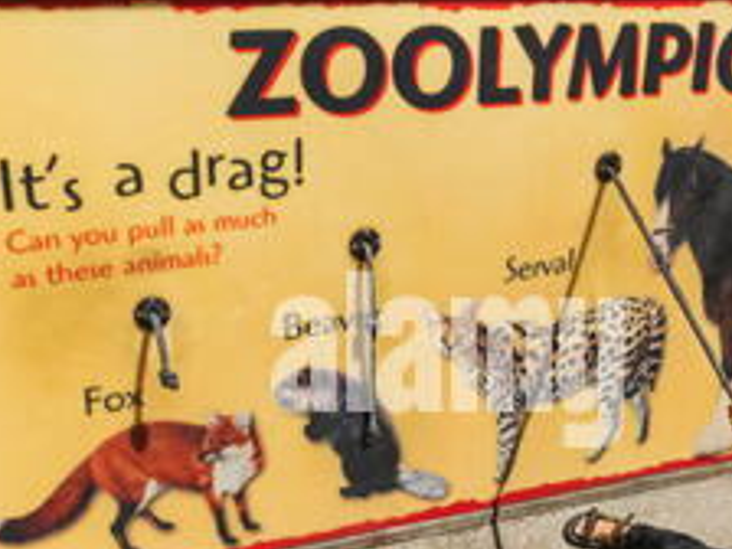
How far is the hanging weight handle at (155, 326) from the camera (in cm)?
366.4
